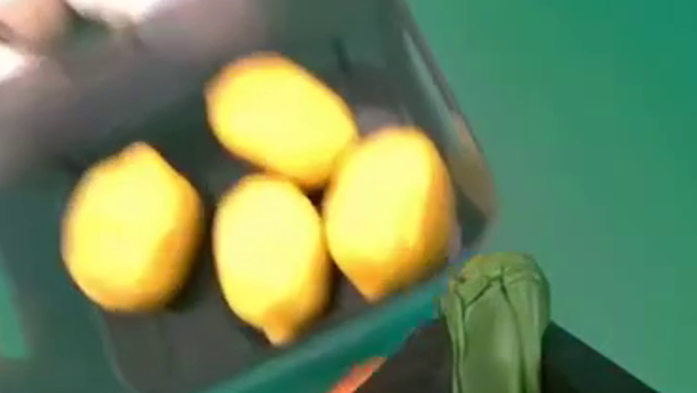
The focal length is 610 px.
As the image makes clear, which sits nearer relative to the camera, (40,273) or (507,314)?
(507,314)

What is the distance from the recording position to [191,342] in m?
0.314

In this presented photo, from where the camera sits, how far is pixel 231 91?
0.293m

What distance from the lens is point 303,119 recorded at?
0.934 ft

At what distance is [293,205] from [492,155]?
110 mm

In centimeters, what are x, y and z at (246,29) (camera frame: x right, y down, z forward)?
(-4.6, -7.7, 30.4)

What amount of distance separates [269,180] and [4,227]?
0.414 ft

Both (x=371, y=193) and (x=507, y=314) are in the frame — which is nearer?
(x=507, y=314)

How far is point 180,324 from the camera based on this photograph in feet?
1.043

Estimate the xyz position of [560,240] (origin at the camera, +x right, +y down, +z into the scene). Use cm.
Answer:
(10.8, 2.2, 30.3)

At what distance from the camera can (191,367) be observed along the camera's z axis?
31.2 centimetres

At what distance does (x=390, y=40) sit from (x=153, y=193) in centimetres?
12.7

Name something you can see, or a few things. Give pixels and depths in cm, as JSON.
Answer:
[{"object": "small green pepper", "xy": [493, 378], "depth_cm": 8.6}]

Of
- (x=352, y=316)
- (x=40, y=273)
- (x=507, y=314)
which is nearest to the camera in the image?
(x=507, y=314)

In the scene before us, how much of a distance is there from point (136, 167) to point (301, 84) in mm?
83

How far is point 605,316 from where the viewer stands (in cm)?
29.1

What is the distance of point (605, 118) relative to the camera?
1.038 ft

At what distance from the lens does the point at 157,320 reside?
32.1 cm
